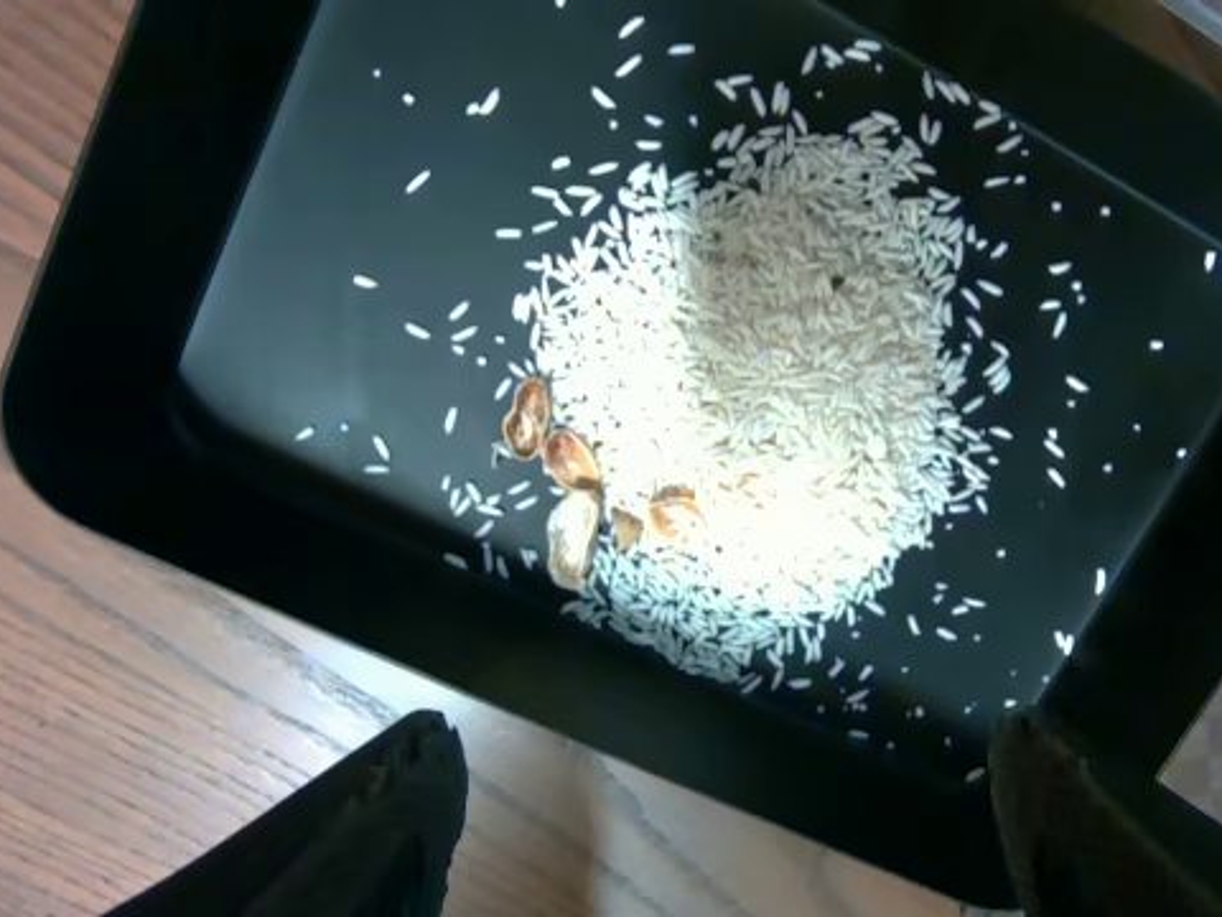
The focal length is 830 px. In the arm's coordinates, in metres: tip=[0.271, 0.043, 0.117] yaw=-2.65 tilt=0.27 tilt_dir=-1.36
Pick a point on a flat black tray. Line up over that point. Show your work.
Flat black tray: pixel (235, 284)
Going straight down, the gripper lands at: (681, 498)
Gap right in the image ≈ -0.109 m
Gap up in the image ≈ 0.055 m
Image right, in the arm's axes = (cos(yaw), sin(yaw)) = (cos(-2.65), sin(-2.65)) = (-0.882, -0.472)
Image up, in the arm's axes = (-sin(yaw), cos(yaw)) = (0.472, -0.882)
Move = gap right × image right + gap up × image up = -0.109 × (-0.882, -0.472) + 0.055 × (0.472, -0.882) = (0.122, 0.003) m
New position = tip + move = (0.271, 0.043) + (0.122, 0.003) = (0.393, 0.046) m
Distance to move = √(0.122² + 0.003²) = 0.122 m
Lined up to begin with (within 0.02 m)? 0.122 ≥ 0.02, so no
